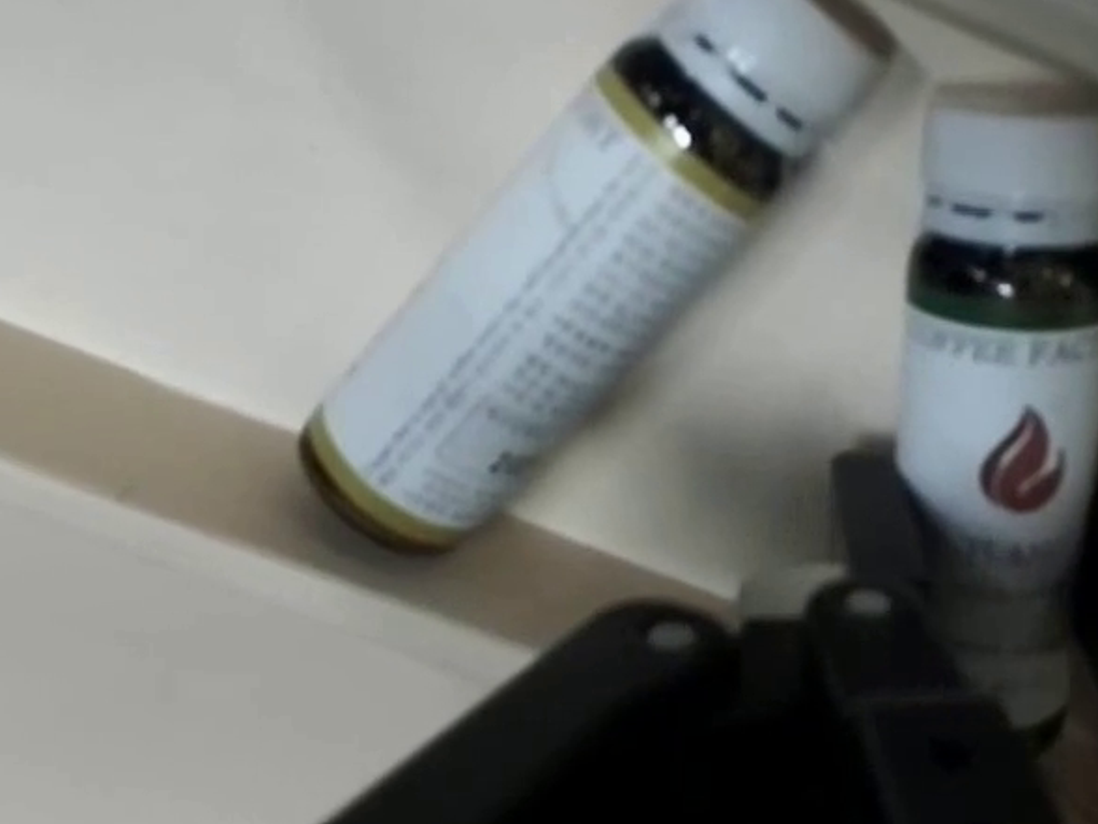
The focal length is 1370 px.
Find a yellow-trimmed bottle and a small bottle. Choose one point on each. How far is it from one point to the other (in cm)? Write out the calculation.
Yellow-trimmed bottle: pixel (548, 316), depth ≈ 14.8 cm
Small bottle: pixel (1011, 352), depth ≈ 14.3 cm
Gap across the image ≈ 4.9 cm
Depth gap = 14.8 - 14.3 = 0.5 cm
Total distance = √(gap across the image² + depth gap²) = √(4.9² + 0.5²) = 4.9 cm
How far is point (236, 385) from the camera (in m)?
0.175
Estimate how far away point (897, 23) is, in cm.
15.5
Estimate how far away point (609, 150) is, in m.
0.141
